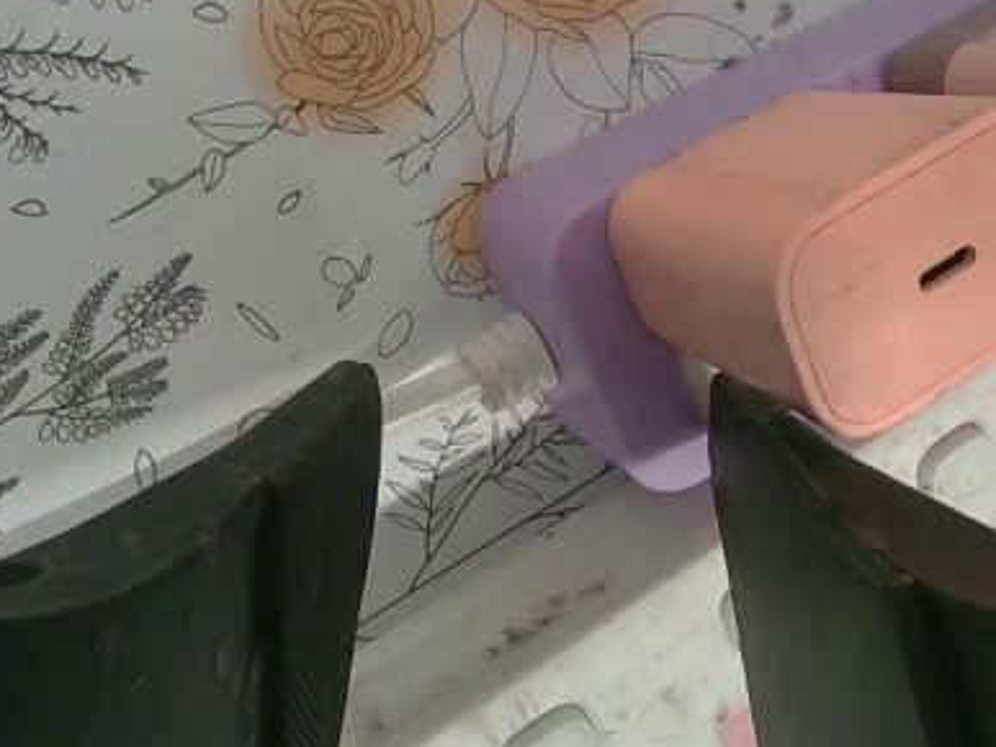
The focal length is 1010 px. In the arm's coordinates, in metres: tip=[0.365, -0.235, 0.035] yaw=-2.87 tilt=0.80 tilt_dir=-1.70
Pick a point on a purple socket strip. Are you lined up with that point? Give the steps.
Purple socket strip: pixel (557, 256)
Spot straight below the gripper: (521, 375)
Gap right in the picture: about -0.001 m
Gap up in the picture: about 0.021 m
Picture right, in the arm's axes = (cos(yaw), sin(yaw)) = (cos(-2.87), sin(-2.87)) = (-0.963, -0.268)
Picture up, in the arm's axes = (-sin(yaw), cos(yaw)) = (0.268, -0.963)
Move = gap right * picture right + gap up * picture up = -0.001 * (-0.963, -0.268) + 0.021 * (0.268, -0.963) = (0.007, -0.020) m
New position = tip + move = (0.365, -0.235) + (0.007, -0.020) = (0.372, -0.255) m
Length of the move = sqrt(0.007^2 + (-0.020)^2) = 0.021 m
Lined up (within 0.02 m)? 0.021 >= 0.02, so no
